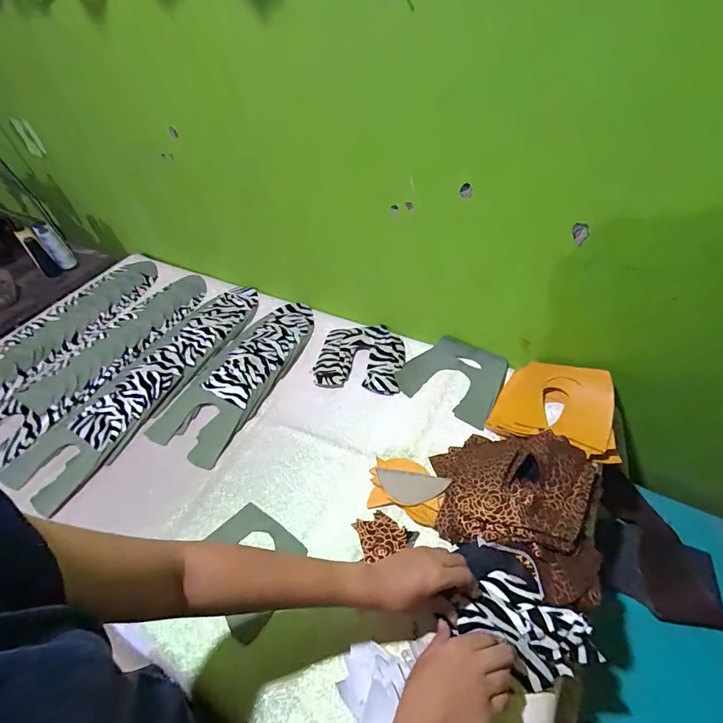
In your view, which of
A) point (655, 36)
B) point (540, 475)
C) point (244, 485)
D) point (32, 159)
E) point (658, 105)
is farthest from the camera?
point (32, 159)

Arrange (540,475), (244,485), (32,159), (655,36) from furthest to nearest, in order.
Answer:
1. (32,159)
2. (244,485)
3. (540,475)
4. (655,36)

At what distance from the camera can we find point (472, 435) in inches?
24.28

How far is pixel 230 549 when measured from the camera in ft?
1.245

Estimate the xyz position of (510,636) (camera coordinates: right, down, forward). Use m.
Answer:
(0.157, 0.291, 0.415)

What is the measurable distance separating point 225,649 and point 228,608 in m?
0.151

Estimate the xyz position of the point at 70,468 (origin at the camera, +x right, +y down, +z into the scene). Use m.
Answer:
(-0.477, 0.176, 0.643)

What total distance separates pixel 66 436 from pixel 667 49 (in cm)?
96.8

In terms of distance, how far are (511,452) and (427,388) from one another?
183mm

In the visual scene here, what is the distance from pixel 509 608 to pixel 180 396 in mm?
609

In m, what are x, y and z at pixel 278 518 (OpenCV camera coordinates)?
(-0.119, 0.227, 0.564)

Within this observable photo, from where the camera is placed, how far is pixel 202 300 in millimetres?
911

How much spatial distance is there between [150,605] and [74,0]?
899 millimetres

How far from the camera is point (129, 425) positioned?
2.269ft

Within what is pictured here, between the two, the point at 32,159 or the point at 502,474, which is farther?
the point at 32,159

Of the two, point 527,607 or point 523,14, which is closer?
point 523,14

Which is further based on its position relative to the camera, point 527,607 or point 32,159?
point 32,159

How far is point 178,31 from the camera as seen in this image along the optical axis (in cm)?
60.7

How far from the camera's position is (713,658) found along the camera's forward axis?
0.508 meters

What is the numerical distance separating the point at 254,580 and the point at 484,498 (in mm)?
295

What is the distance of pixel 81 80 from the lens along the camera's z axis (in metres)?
0.821

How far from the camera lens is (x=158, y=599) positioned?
1.094 feet

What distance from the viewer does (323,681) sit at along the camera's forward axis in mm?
432
